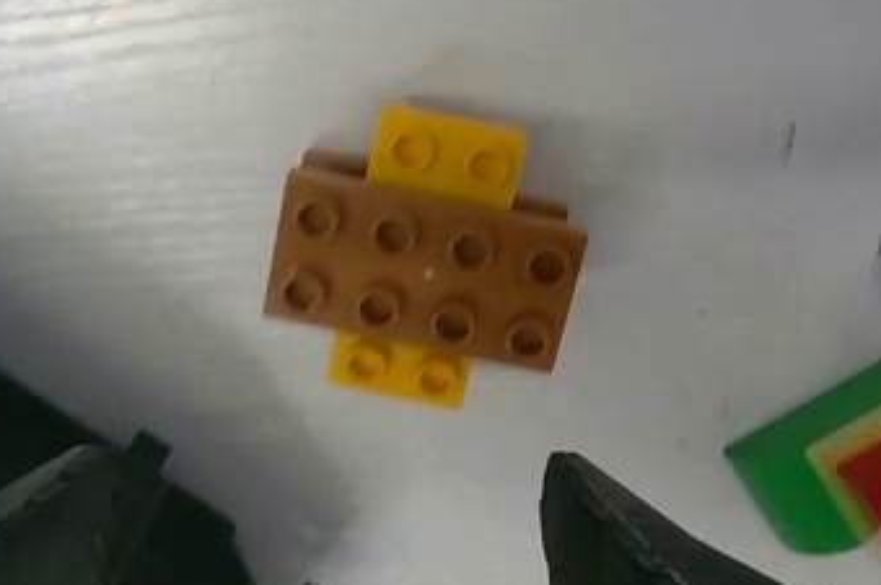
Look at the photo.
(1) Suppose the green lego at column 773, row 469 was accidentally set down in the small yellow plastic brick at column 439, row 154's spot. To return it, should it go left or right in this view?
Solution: Right.
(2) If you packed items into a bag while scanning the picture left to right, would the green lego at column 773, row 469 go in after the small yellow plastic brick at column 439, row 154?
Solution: Yes.
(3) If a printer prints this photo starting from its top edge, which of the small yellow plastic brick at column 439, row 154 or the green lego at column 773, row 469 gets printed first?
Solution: The small yellow plastic brick.
